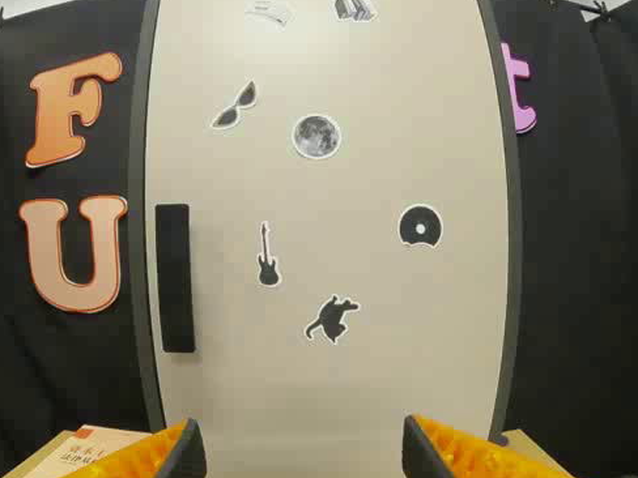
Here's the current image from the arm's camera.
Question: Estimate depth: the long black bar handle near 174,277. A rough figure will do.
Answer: It's about 36 cm away.

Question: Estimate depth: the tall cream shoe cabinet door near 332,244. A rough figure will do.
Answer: It's about 39 cm away.

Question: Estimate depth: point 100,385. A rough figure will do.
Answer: It's about 90 cm away.

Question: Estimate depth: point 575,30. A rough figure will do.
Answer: It's about 101 cm away.

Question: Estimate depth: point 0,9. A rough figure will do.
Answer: It's about 89 cm away.

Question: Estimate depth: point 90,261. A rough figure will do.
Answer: It's about 90 cm away.

